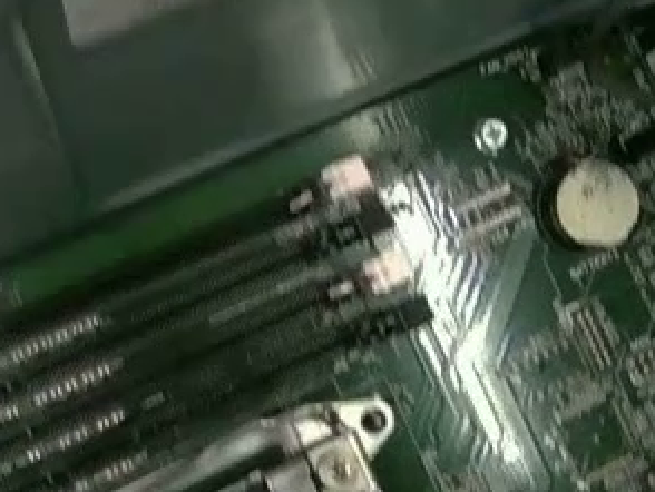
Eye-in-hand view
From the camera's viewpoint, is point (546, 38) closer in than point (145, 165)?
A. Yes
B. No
B
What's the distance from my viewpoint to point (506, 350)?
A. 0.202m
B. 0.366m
A
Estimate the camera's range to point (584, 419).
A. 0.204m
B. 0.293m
A
